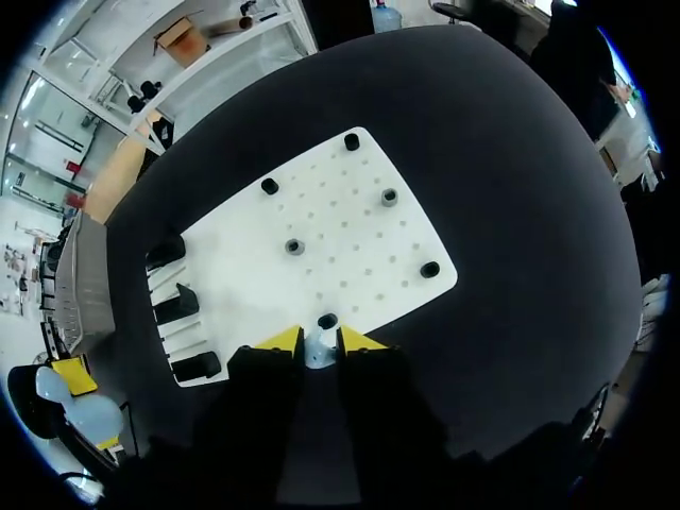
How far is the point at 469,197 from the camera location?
0.157 metres

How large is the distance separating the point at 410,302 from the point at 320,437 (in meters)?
0.143

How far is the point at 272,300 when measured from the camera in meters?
0.172

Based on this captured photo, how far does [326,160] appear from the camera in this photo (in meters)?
0.186

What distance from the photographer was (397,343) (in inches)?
5.89

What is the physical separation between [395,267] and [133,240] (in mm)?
352

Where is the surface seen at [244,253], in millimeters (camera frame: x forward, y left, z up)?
(186, 71, -5)

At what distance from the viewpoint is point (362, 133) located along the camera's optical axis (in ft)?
0.607

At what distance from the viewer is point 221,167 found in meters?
0.220

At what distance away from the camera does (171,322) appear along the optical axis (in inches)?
7.58

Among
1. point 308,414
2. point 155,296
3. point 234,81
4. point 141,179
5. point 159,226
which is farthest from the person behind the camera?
point 234,81

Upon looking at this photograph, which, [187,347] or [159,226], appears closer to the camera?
[187,347]

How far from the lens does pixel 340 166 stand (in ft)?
0.599

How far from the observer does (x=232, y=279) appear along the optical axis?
184mm

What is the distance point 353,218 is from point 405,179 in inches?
2.21

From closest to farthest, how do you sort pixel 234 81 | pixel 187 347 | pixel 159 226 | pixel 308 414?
1. pixel 308 414
2. pixel 187 347
3. pixel 159 226
4. pixel 234 81

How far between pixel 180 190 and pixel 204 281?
0.130m

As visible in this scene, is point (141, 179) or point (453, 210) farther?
point (141, 179)

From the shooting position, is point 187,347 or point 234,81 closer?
point 187,347

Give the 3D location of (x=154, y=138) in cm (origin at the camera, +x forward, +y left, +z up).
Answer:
(104.4, 116.0, 73.6)

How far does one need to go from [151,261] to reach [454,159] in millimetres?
314

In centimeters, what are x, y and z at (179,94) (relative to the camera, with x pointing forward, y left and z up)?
(111.0, 111.3, 115.8)

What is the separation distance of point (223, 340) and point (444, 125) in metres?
0.290
